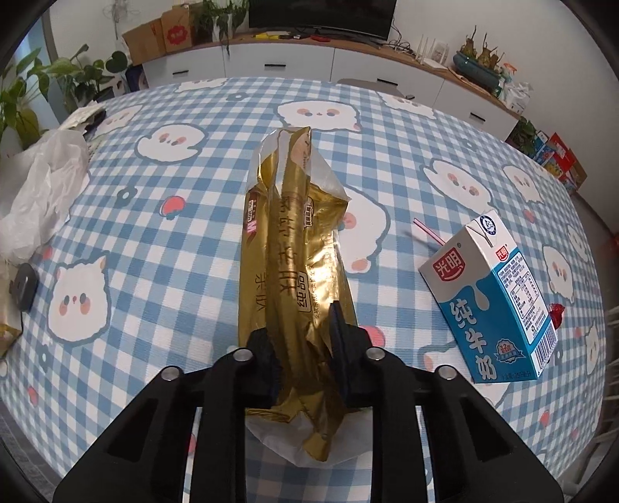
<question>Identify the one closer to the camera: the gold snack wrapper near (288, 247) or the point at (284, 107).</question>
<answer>Weighing the gold snack wrapper near (288, 247) against the point at (284, 107) for camera distance, the nearer is the gold snack wrapper near (288, 247).</answer>
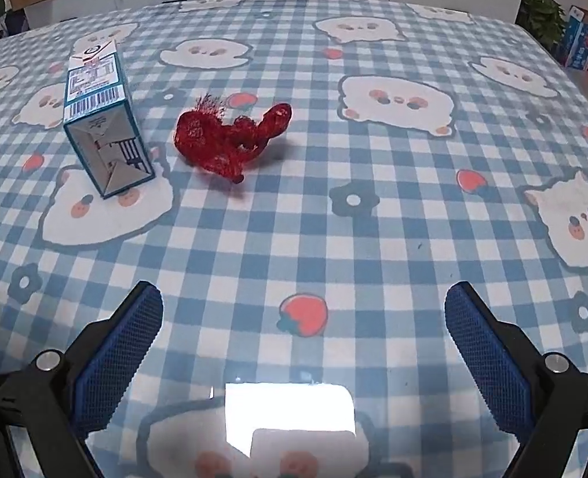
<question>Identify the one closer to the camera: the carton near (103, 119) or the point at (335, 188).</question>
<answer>Weighing the carton near (103, 119) against the point at (335, 188) for camera distance, the nearer is the carton near (103, 119).</answer>
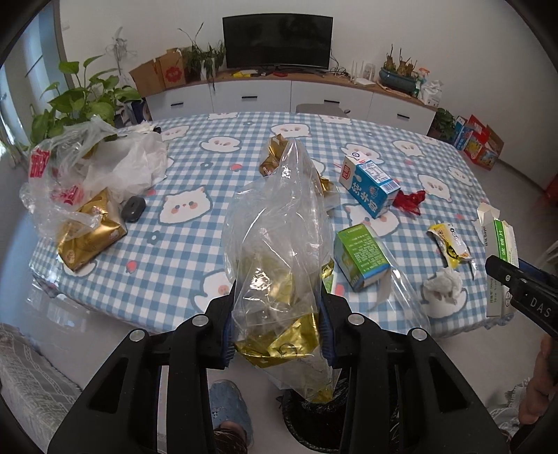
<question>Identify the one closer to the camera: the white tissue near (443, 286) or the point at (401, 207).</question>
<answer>Weighing the white tissue near (443, 286) against the point at (401, 207) for camera distance, the nearer is the white tissue near (443, 286).</answer>
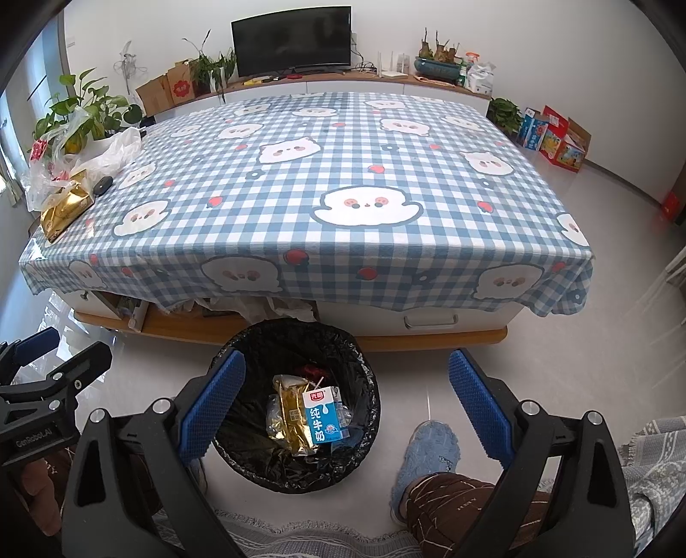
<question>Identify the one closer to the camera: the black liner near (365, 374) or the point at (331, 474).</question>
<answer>Weighing the black liner near (365, 374) against the point at (331, 474) for camera distance, the nearer is the point at (331, 474).</answer>
